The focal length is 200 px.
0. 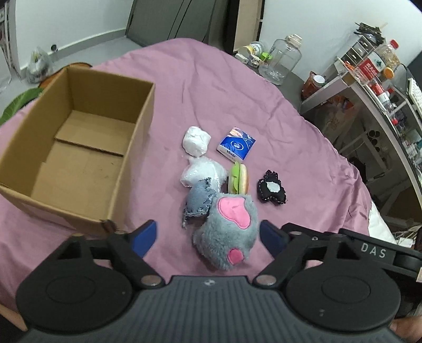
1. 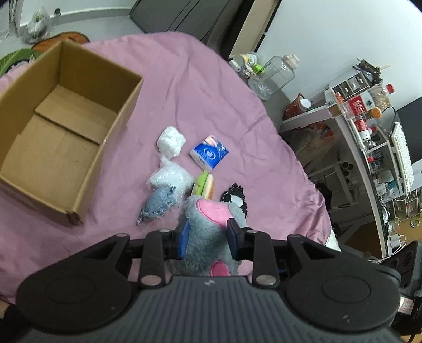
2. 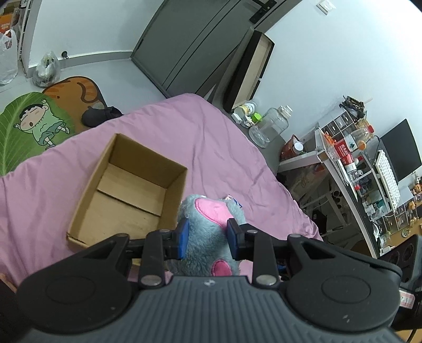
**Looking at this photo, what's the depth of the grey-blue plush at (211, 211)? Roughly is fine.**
15 centimetres

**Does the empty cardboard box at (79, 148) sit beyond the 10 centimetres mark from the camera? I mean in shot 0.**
yes

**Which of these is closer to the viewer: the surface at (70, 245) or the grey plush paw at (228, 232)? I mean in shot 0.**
the surface at (70, 245)

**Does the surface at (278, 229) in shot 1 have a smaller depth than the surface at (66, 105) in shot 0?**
no

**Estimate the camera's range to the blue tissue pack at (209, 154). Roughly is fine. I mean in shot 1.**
36 centimetres

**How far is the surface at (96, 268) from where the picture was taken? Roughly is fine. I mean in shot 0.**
6 centimetres

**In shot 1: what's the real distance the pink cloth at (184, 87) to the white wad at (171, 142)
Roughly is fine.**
18 centimetres

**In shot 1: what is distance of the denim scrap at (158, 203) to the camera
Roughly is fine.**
24 centimetres

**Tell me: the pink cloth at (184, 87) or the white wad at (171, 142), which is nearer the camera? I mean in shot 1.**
the white wad

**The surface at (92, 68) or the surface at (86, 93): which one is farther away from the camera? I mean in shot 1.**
the surface at (86, 93)

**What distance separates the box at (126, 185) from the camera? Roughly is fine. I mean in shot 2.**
37 centimetres

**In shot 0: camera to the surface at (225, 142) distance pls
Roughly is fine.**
35 centimetres

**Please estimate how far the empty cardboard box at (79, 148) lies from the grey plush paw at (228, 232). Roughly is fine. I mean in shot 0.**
24 centimetres

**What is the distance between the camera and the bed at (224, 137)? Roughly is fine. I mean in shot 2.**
65 centimetres

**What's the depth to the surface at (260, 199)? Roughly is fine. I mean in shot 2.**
61 centimetres

